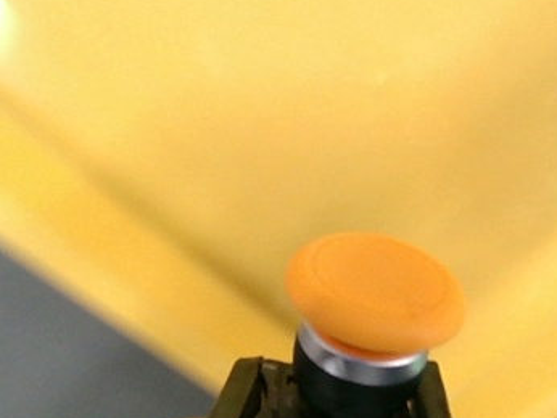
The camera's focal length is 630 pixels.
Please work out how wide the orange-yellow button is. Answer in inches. 1.5 inches
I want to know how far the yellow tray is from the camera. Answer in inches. 8.7 inches
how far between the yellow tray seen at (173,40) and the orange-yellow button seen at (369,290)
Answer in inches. 5.3 inches
